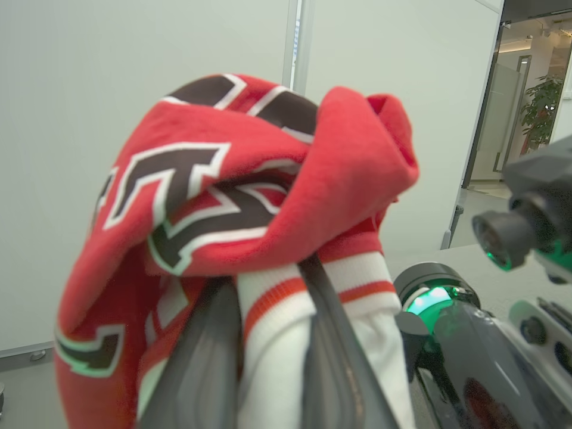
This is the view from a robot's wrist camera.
### What's the 3D distance the surface at (260, 34) to the surface at (72, 196) in cm? Roughly is fine. Number only.
63

### From this vantage point, how far off is the surface at (12, 221) in cm? Roughly is fine. Number only.
58

### Work out how far the surface at (411, 45) is from the camera's viewpoint. Report lengths in cm. Roughly is fine. Number only.
106

### The surface at (407, 40) or the surface at (260, 34): which one is farther away from the camera?
surface at (407, 40)

### So which is further, the surface at (544, 161) or the surface at (48, 288)?
surface at (48, 288)

### What is the direct line distance between the surface at (411, 45) and the surface at (544, 161) in cm? Roughly is fine. Number only.
119

### Checking: how far is the surface at (72, 196) from my camera right now in cm? Roughly is fine. Number only.
63

